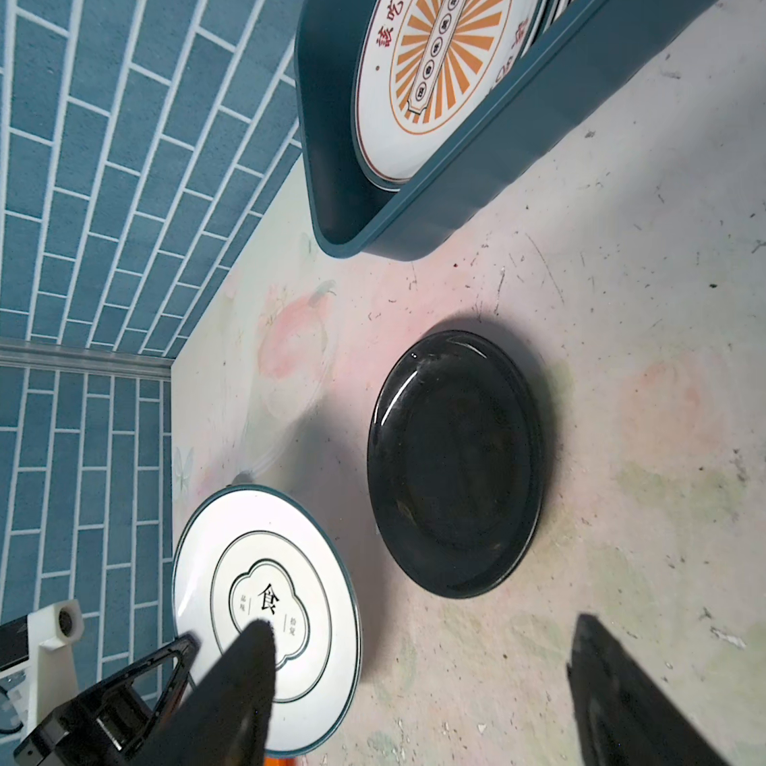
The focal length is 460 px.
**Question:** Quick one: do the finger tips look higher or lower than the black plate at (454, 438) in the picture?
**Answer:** lower

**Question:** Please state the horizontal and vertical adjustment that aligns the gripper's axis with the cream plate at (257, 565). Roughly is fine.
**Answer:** left 12 centimeters / down 19 centimeters

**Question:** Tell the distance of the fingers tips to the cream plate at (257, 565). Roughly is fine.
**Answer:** 29 centimeters

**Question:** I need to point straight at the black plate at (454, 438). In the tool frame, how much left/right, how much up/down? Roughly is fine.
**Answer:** right 3 centimeters / down 8 centimeters

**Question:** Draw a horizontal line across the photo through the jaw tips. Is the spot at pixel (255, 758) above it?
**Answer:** no

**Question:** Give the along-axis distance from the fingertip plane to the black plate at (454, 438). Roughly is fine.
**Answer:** 18 centimeters

